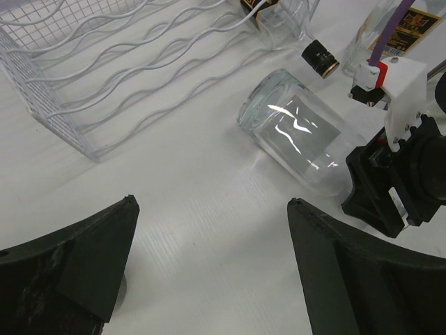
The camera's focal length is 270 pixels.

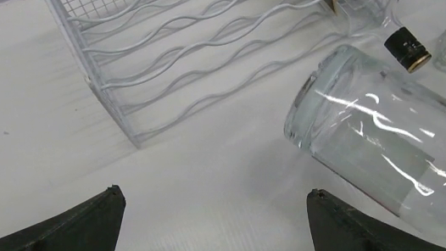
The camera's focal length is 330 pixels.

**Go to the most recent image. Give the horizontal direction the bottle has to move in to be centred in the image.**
left

